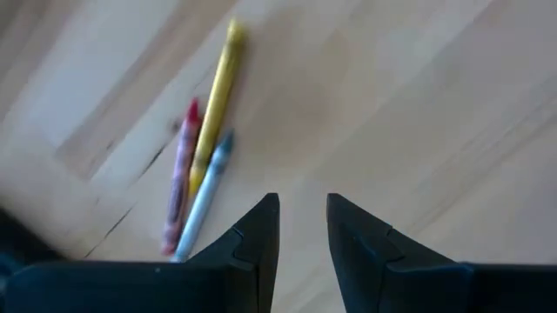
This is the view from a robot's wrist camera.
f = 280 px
1. If the pale grey-blue crayon at column 221, row 155 were reflected across the gripper in the camera view, which side of the gripper would it end up on, left or right? Answer in JSON.
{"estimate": "right"}
2. To slide the red crayon at column 188, row 134 toward the centre of the photo, which side of it should you push on, right or left? Answer in JSON.
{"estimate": "left"}
